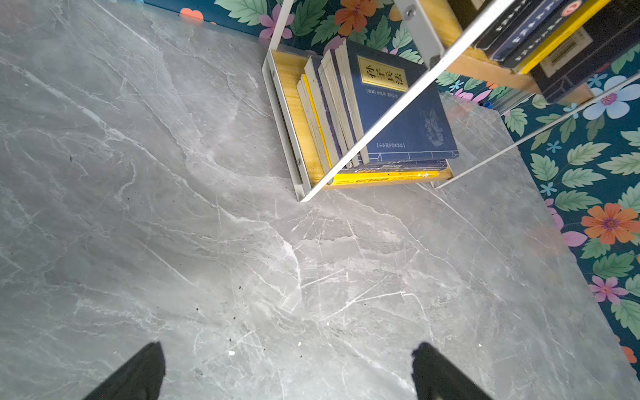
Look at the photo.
Pick the nearer of point (x=292, y=395) and point (x=459, y=117).
A: point (x=292, y=395)
B: point (x=459, y=117)
Answer:
A: point (x=292, y=395)
Point (x=32, y=390) closer than 30 cm to the lens?
A: Yes
B: No
Answer:
A: Yes
Which one is deeper in the image, point (x=8, y=286) or point (x=391, y=200)?
A: point (x=391, y=200)
B: point (x=8, y=286)
Answer:
A: point (x=391, y=200)
the depth at point (x=550, y=0)?
A: 26.6 cm
B: 16.7 cm
Answer:
B: 16.7 cm
what is distance of point (x=323, y=99) to the camera
A: 58.3 cm
B: 31.8 cm
C: 106.8 cm
Answer:
B: 31.8 cm
how far apart point (x=550, y=0) and point (x=459, y=117)
A: 53.9 cm
B: 31.8 cm
C: 11.1 cm
D: 18.8 cm
Answer:
A: 53.9 cm
need distance point (x=32, y=390) to point (x=323, y=99)
A: 69.0 cm
B: 35.3 cm
C: 134.9 cm
Answer:
B: 35.3 cm
